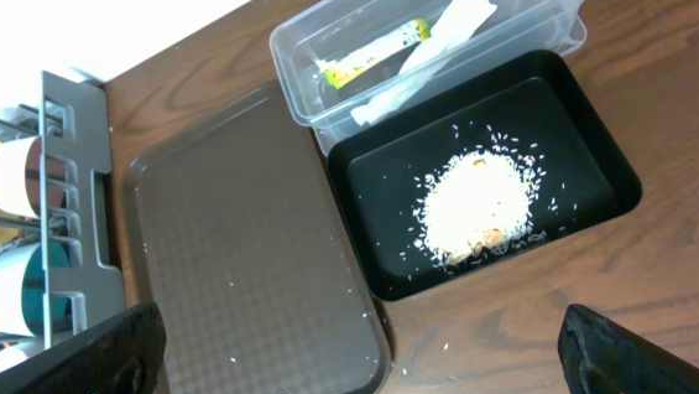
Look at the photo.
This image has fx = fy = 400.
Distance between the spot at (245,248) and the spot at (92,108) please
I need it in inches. 14 in
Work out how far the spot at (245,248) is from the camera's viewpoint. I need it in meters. 0.51 m
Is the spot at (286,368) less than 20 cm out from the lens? No
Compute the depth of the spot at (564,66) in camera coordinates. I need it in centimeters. 40 cm
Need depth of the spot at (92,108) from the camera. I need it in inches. 25 in
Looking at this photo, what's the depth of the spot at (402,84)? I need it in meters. 0.42 m
